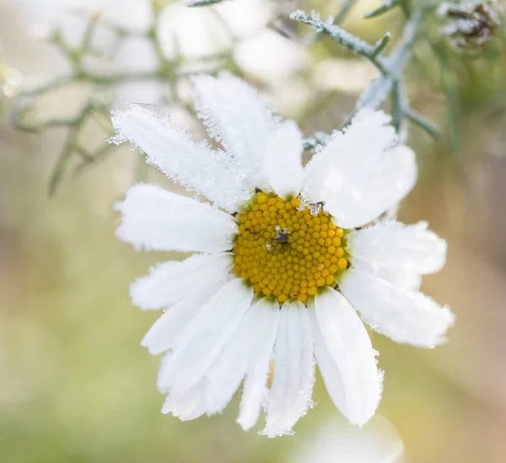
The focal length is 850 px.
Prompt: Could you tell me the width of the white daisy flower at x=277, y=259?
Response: 34 mm

